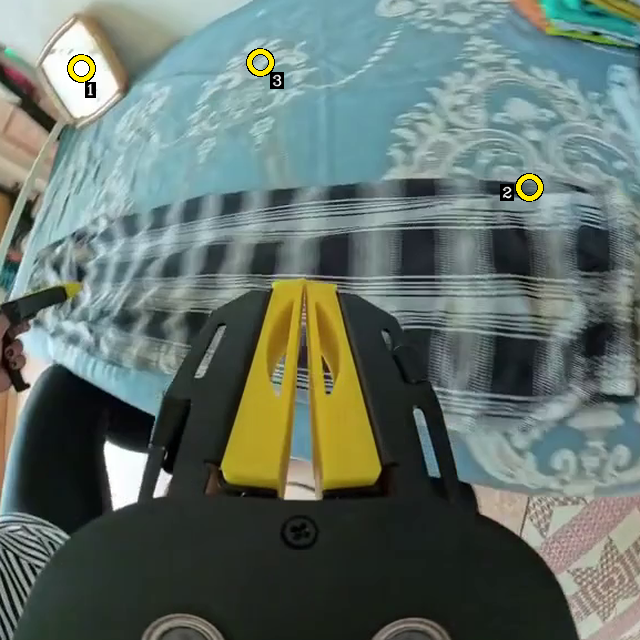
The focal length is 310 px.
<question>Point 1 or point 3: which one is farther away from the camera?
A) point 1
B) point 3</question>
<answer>A) point 1</answer>
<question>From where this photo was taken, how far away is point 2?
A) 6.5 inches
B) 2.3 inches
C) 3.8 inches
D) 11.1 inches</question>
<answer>D) 11.1 inches</answer>
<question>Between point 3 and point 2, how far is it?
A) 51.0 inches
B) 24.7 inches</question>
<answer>B) 24.7 inches</answer>
